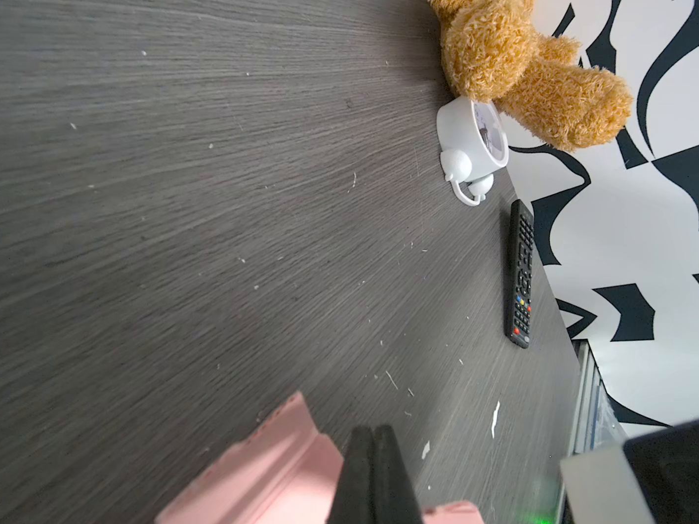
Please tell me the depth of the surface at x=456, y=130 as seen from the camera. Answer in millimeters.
That's 334mm.
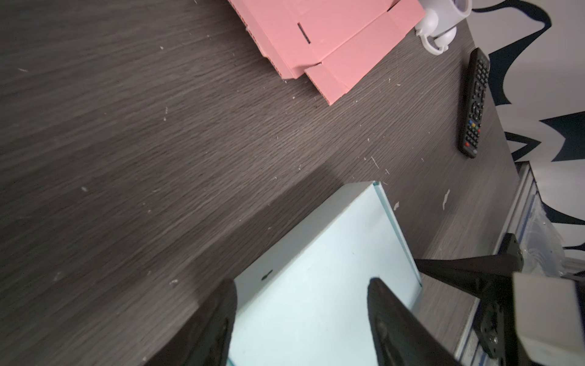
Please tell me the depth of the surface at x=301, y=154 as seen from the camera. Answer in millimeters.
That's 184mm.
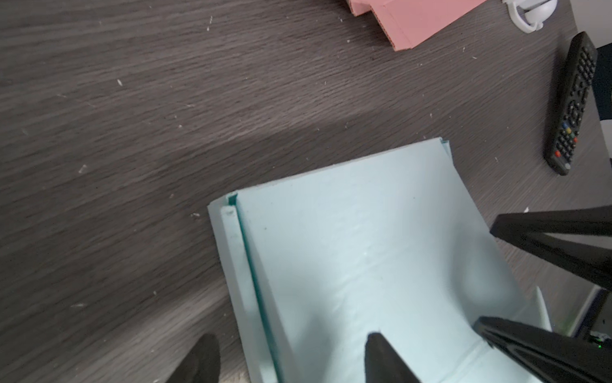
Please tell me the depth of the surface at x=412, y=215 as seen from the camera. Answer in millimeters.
That's 147mm.
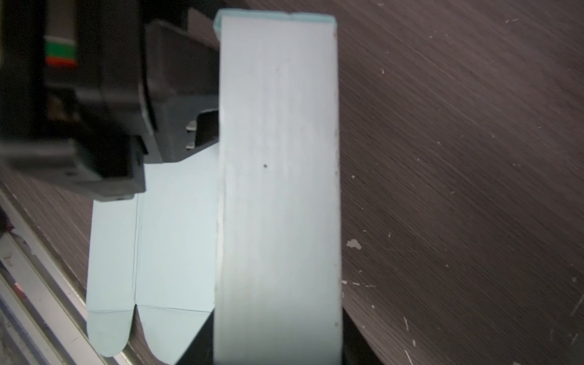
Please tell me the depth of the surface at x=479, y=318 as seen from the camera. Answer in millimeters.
That's 147mm.
